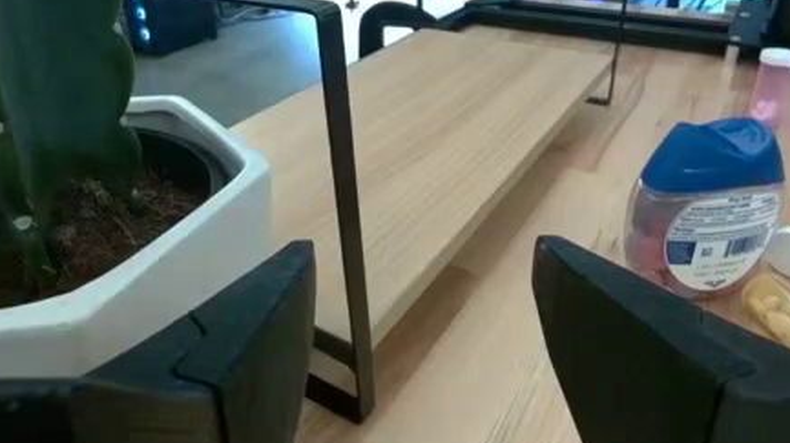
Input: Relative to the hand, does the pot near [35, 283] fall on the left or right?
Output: left
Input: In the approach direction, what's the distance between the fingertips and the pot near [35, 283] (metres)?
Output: 0.036 m
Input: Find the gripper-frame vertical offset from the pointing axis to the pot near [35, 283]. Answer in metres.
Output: 0.026 m down
